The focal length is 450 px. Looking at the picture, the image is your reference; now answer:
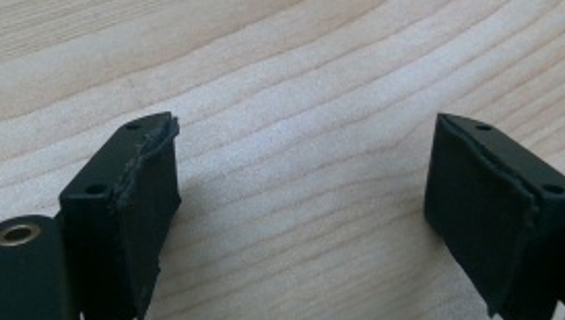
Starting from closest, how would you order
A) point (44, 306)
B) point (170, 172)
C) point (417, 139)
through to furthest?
1. point (44, 306)
2. point (170, 172)
3. point (417, 139)

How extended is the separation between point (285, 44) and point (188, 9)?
3.2cm

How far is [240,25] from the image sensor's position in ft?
0.434

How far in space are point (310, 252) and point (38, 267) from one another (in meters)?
0.059

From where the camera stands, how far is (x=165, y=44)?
12.8cm

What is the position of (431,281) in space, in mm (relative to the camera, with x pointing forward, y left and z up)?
(101, -34, -27)

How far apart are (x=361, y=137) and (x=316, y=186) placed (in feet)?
0.061

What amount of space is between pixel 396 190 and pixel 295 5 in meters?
0.065

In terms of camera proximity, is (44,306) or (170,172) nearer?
(44,306)

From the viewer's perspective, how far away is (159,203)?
3.32 inches

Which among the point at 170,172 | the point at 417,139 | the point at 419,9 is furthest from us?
the point at 419,9

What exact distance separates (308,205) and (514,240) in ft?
0.157

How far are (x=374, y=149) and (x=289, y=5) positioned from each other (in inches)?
2.11

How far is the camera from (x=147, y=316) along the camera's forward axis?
0.096 m

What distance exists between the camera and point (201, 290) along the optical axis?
0.098 meters

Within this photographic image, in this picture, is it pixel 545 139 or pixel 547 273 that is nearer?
pixel 547 273

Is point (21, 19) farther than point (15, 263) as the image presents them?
Yes

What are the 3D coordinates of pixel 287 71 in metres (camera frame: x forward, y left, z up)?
(0.125, -0.001, 0.025)

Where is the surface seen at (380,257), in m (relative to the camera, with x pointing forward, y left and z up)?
(0.103, -0.022, -0.022)

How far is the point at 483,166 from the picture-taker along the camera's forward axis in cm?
7.9

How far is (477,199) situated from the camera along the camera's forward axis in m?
0.081

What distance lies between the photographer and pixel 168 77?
123 mm

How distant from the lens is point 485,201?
7.9 centimetres
